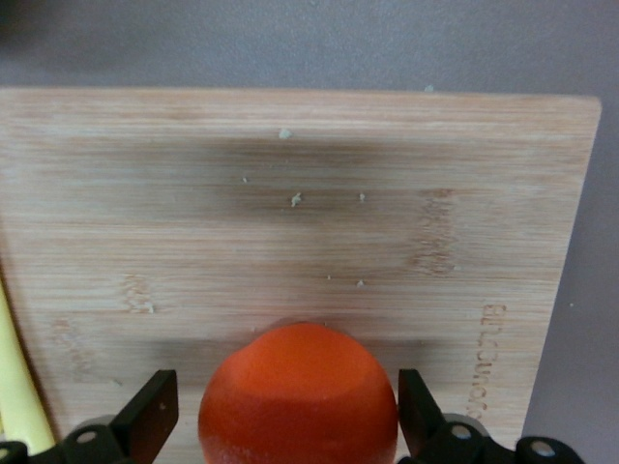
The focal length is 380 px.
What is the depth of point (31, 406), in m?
0.174
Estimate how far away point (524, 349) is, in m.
0.167
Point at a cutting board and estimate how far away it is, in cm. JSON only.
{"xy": [179, 222], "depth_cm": 14.9}
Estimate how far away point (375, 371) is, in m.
0.138
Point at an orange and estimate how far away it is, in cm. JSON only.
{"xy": [302, 396], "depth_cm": 12.2}
